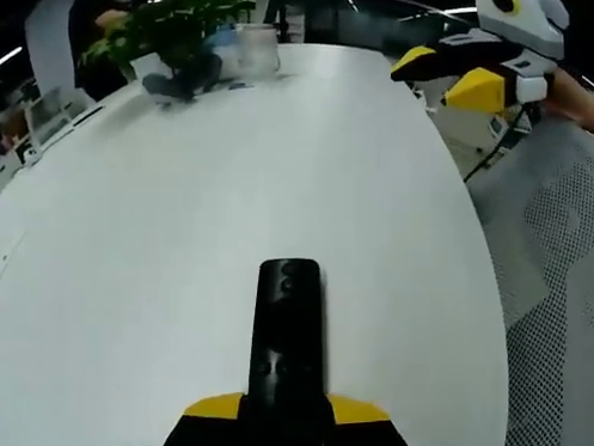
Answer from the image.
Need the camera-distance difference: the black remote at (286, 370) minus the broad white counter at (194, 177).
-14.5cm

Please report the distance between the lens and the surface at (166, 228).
19.4cm

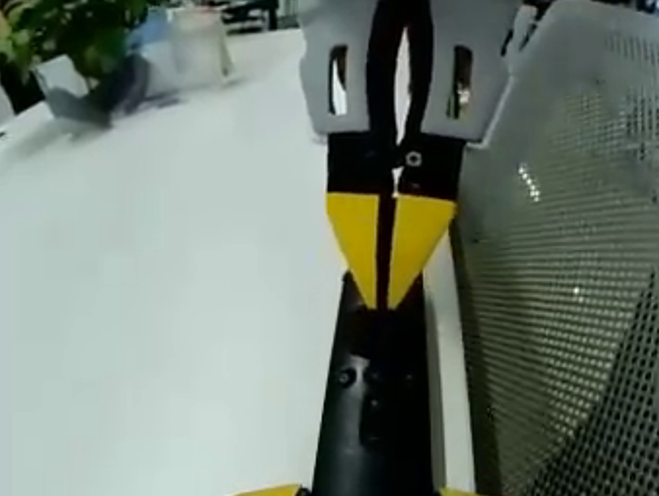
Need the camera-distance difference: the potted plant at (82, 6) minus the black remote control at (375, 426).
34.9cm

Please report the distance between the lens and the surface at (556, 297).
18.0cm

